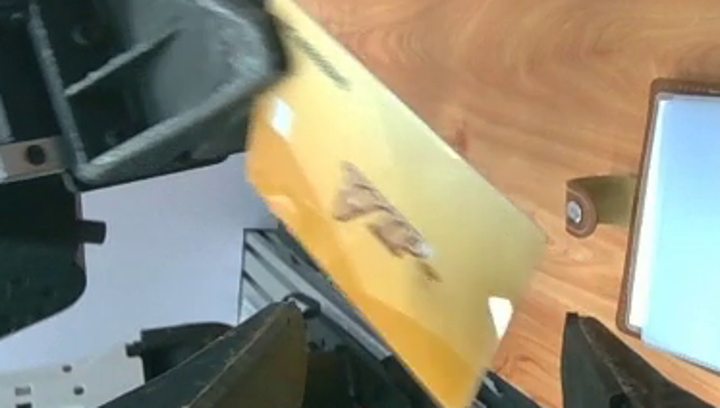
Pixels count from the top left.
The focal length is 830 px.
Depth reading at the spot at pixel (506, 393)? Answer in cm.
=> Estimated at 43.0 centimetres.
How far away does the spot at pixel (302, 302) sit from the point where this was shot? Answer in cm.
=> Its depth is about 69.7 centimetres.
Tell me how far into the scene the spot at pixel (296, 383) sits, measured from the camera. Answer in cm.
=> 13.9 centimetres, roughly.
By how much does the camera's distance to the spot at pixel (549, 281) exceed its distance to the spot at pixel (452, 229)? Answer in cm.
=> 23.4 centimetres more distance.
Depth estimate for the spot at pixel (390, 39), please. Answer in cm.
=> Around 56.5 centimetres.
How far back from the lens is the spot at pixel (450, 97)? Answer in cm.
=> Close to 48.7 centimetres.
